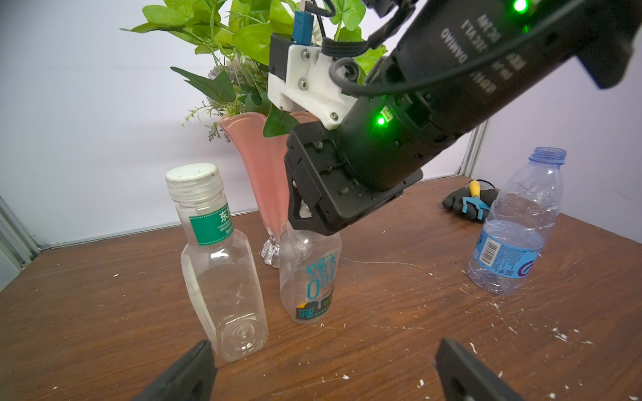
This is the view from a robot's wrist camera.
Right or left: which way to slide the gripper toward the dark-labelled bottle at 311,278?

Left

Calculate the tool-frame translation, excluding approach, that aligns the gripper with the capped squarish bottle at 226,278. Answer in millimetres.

89 millimetres left, 54 millimetres down

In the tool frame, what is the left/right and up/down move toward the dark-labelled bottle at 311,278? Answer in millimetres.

11 millimetres left, 92 millimetres down

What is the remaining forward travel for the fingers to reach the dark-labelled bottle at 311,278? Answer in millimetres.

Approx. 146 millimetres

